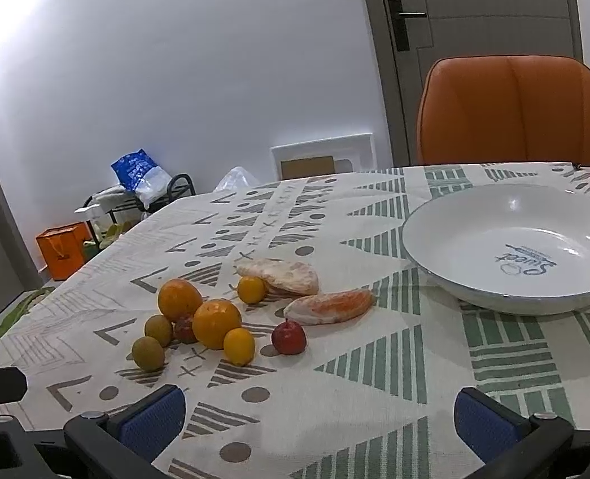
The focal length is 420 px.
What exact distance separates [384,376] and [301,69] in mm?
1690

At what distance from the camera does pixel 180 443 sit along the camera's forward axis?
0.753ft

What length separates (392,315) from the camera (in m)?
0.30

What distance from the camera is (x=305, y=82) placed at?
1.74 metres

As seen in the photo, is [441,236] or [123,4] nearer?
[441,236]

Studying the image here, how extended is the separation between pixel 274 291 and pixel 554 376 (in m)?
0.24

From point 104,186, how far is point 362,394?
2345mm

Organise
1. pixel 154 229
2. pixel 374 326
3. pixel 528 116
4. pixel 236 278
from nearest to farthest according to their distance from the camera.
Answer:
pixel 374 326, pixel 236 278, pixel 154 229, pixel 528 116

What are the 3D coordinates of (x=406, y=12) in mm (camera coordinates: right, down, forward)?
(433, -934, 1493)

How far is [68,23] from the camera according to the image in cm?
184.9

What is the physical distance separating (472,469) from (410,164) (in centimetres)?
170.6

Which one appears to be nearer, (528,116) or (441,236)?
(441,236)

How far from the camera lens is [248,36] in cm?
171.1

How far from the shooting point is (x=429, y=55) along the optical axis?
1547 millimetres

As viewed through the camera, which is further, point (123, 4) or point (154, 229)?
point (123, 4)

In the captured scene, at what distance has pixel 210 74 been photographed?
6.006ft

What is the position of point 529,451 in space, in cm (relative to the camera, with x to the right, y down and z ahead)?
(4.5, 4.0, 6.5)

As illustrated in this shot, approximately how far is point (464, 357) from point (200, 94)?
1894 millimetres

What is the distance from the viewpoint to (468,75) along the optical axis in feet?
2.48

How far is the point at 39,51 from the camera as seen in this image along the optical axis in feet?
6.42

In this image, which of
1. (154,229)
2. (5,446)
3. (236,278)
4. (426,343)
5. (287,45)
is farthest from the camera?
(287,45)

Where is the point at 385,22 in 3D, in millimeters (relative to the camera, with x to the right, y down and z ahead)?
(352, -897, 1537)

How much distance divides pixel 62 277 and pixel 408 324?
2.69 meters
